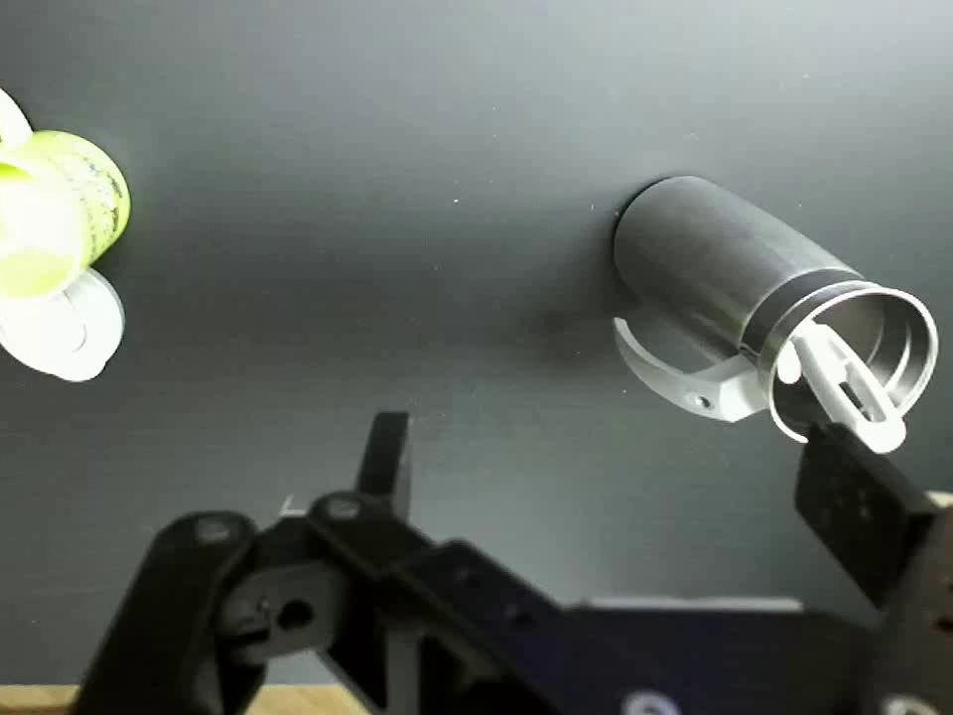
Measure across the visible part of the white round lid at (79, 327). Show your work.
Real size ~ 8.4 cm
Endpoints: (7, 352), (123, 313)
Size in the image = sqrt((123 - 7)**2 + (352 - 313)**2) = 122 px
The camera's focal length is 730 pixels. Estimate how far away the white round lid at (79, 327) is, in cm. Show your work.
Distance = focal length * real size / size in the image = 730 * 8.4 / 122 = 50.3 cm
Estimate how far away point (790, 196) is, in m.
0.552
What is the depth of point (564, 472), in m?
0.635
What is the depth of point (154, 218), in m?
0.501
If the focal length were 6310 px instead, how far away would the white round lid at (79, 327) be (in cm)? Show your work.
Distance = focal length * real size / size in the image = 6310 * 8.4 / 122 = 434.5 cm
